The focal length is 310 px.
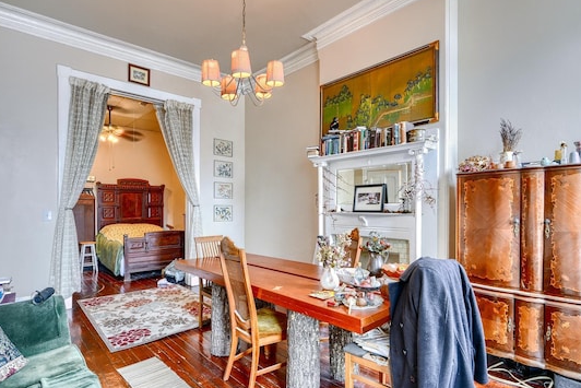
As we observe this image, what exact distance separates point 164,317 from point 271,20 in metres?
3.78

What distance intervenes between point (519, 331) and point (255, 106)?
4.78 meters

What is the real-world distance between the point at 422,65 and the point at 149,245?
4986 millimetres

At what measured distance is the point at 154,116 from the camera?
7043mm

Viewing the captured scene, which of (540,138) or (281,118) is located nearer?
(540,138)

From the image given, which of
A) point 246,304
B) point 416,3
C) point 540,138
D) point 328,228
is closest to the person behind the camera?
point 246,304

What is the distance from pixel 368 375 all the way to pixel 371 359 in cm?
86

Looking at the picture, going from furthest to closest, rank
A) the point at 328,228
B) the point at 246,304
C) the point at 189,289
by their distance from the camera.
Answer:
the point at 189,289, the point at 328,228, the point at 246,304

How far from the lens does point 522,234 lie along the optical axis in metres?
2.40

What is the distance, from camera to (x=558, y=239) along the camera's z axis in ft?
7.38

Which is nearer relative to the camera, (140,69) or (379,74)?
(379,74)

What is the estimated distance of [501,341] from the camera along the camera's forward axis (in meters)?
2.40

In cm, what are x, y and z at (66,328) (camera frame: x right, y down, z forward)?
(-148, 89, 197)

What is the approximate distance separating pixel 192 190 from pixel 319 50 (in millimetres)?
2845

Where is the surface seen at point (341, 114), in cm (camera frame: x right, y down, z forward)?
(64, -100, 402)

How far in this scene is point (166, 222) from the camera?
27.0 feet

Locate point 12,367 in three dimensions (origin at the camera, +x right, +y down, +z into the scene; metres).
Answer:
(-1.47, 0.92, 1.57)

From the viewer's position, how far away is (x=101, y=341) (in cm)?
293

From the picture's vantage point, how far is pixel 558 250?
2.25 m

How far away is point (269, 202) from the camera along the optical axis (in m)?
5.27

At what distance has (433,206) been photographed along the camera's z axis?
9.97 feet

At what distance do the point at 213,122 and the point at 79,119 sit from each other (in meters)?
2.01

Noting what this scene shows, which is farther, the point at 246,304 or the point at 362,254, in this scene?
the point at 362,254
